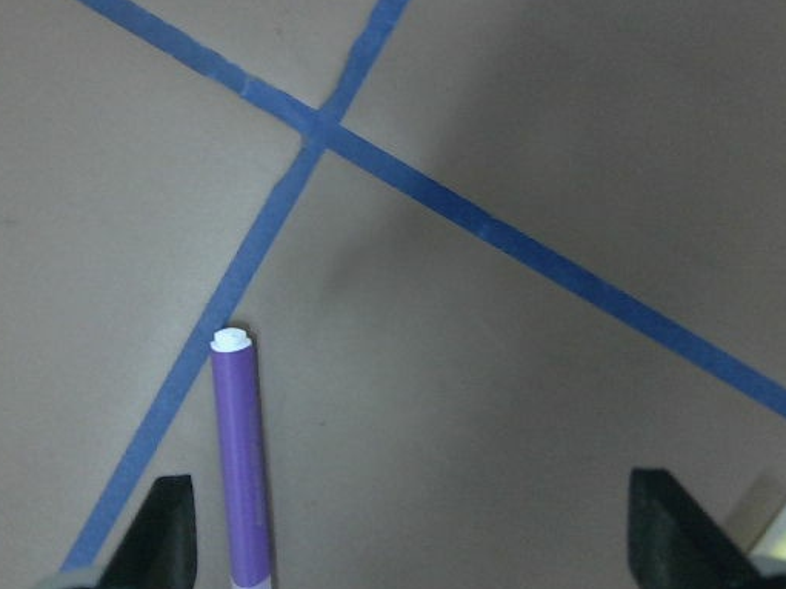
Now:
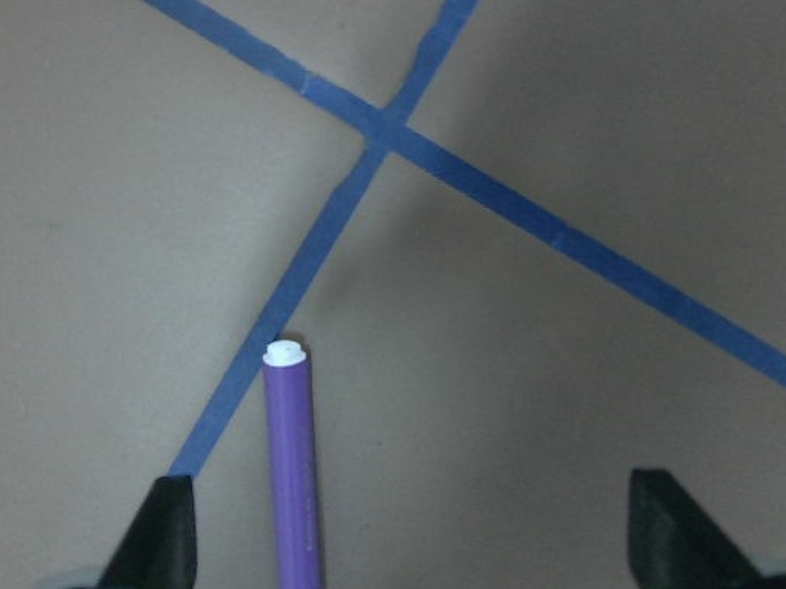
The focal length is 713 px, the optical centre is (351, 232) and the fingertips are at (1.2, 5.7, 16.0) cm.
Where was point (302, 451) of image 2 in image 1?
[249, 431]
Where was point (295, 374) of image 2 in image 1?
[241, 360]
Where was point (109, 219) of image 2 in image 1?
[63, 215]
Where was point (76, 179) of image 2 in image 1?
[29, 177]
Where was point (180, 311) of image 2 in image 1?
[132, 301]
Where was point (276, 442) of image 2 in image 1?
[224, 423]
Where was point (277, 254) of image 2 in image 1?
[222, 247]
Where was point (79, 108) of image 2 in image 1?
[31, 110]
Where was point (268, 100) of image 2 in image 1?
[210, 102]
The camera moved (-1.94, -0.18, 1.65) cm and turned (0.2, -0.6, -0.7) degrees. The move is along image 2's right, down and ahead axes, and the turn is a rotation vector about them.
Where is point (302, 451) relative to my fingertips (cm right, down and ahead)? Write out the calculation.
Same point in image 1: (249, 431)
Lens distortion: small
Without the rotation = (249, 431) rotated by (-0.2, 0.6, 0.7) degrees = (254, 432)
Shift in x = 254 - 302 = -48 px
Pixels from centre = 254 - 351 = -97 px
Depth = (focal length * move right - pixels from centre * move ahead) / shift = (713 * (-1.94) - (-97) * 1.65) / (-48) = (-1383.22 - (-160.05)) / (-48) = -1223.17 / (-48) = 25.5 cm
Right of the camera = (x - centre x) * depth / focal length = (302 - 351) * 25.5 / 713 = -1.8 cm
Down from the camera = (y - centre y) * depth / focal length = (451 - 232) * 25.5 / 713 = 7.8 cm
Offset = (right, down, depth) - fingertips = (-1.8, 7.8, 25.5) - (1.2, 5.7, 16.0) = (-3.0, 2.1, 9.5) cm
Is that point where the fingertips would close? no
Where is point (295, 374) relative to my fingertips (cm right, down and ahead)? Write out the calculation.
Same point in image 1: (241, 360)
Lens distortion: small
Without the rotation = (241, 360) rotated by (-0.2, 0.6, 0.7) degrees = (247, 361)
Shift in x = 247 - 295 = -48 px
Pixels from centre = 247 - 351 = -104 px
Depth = (focal length * move right - pixels from centre * move ahead) / shift = (713 * (-1.94) - (-104) * 1.65) / (-48) = (-1383.22 - (-171.6)) / (-48) = -1211.62 / (-48) = 25.2 cm
Right of the camera = (x - centre x) * depth / focal length = (295 - 351) * 25.2 / 713 = -2.0 cm
Down from the camera = (y - centre y) * depth / focal length = (374 - 232) * 25.2 / 713 = 5.0 cm
Offset = (right, down, depth) - fingertips = (-2.0, 5.0, 25.2) - (1.2, 5.7, 16.0) = (-3.2, -0.7, 9.2) cm
Is that point where the fingertips would close? no
